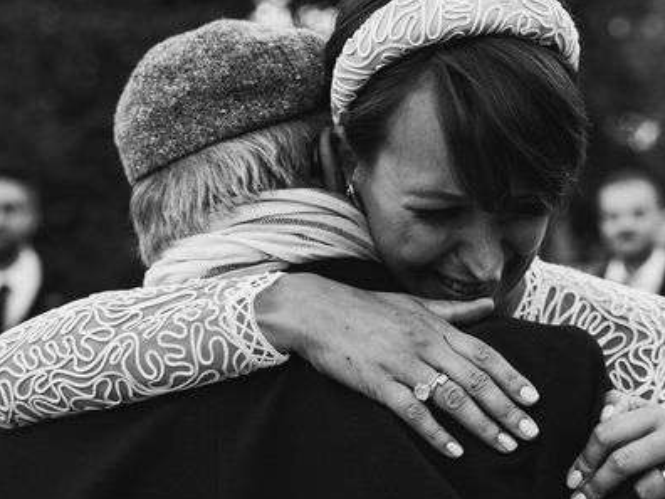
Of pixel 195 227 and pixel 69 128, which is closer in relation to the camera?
pixel 195 227

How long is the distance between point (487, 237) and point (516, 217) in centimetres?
5

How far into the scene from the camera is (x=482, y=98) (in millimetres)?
1480

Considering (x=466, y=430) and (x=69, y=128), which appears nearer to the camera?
(x=466, y=430)

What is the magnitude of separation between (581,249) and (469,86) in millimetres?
15661

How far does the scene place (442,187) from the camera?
5.09 ft

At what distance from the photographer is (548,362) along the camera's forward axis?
144 cm

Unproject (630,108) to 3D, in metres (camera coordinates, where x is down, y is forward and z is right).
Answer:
(-2.07, 16.83, 4.38)

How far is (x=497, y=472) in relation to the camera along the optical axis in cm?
139

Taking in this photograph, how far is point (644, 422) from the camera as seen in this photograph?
1.45 metres

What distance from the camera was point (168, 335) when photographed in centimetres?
157

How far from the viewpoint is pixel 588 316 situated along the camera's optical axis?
74.9 inches

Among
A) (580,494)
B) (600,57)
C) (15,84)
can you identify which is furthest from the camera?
(600,57)

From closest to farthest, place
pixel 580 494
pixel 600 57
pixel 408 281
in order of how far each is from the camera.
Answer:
pixel 580 494 < pixel 408 281 < pixel 600 57

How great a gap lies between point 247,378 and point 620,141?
16.0m

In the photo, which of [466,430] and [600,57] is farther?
[600,57]

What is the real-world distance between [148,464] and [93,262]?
356 inches

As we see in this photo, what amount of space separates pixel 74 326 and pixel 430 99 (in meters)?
0.63

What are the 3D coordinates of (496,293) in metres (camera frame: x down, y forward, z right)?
(0.07, 1.77, 0.25)

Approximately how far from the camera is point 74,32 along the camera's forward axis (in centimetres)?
1005

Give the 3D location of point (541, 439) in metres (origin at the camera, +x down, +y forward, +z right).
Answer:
(0.23, 1.41, 0.25)

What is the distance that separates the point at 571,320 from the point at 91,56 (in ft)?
29.3

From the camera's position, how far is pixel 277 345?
1.52 metres
